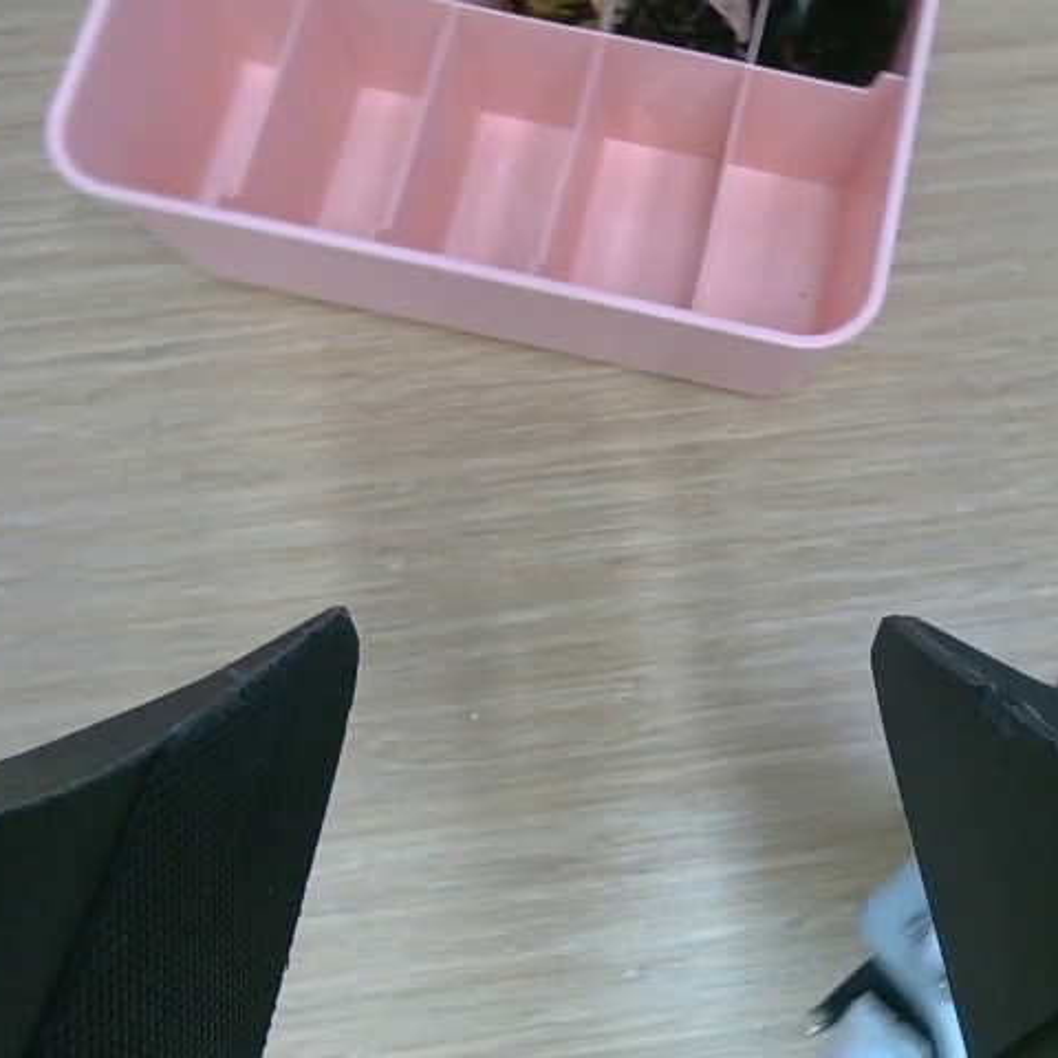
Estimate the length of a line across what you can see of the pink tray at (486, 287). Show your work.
Physical size ≈ 29.1 cm
Edge pixels: (91, 197), (902, 197)
Size in the image = 902 - 91 = 811 px
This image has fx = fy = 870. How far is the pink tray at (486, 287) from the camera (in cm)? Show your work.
Distance = focal length · physical size / size in the image = 870 · 29.1 / 811 = 31.2 cm
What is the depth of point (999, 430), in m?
0.381
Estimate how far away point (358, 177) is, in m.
0.388
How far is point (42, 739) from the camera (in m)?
0.349
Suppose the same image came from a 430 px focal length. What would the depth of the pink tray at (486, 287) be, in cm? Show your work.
Distance = focal length · physical size / size in the image = 430 · 29.1 / 811 = 15.4 cm
